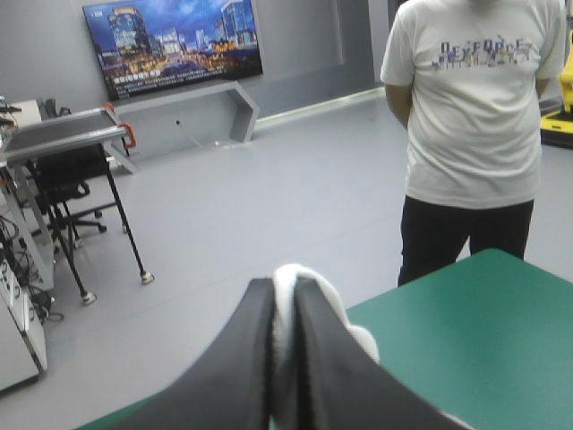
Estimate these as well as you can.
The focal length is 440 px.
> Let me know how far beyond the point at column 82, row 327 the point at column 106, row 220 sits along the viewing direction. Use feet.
4.6
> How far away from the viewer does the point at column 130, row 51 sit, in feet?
15.3
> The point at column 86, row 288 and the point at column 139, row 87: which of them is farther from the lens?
point at column 139, row 87
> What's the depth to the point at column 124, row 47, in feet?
15.2
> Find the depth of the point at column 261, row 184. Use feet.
13.4
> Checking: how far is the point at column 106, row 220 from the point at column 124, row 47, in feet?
6.2
